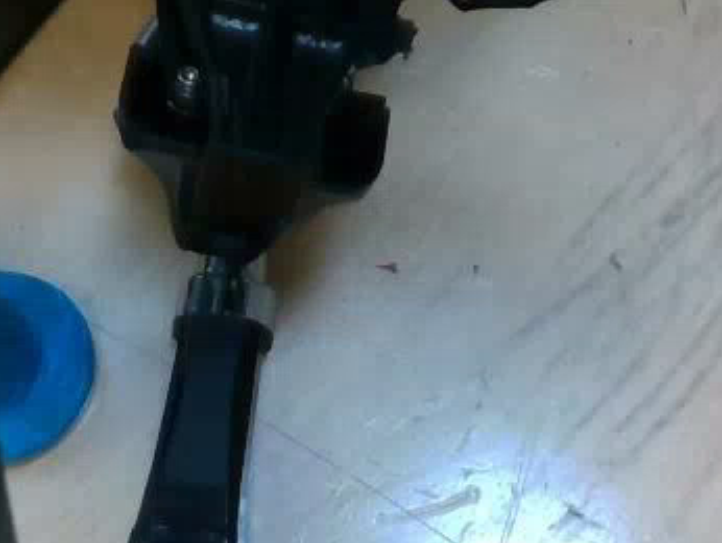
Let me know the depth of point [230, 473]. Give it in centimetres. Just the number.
30.8
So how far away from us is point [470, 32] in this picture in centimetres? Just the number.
37.3
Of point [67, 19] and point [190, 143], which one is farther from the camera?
point [67, 19]
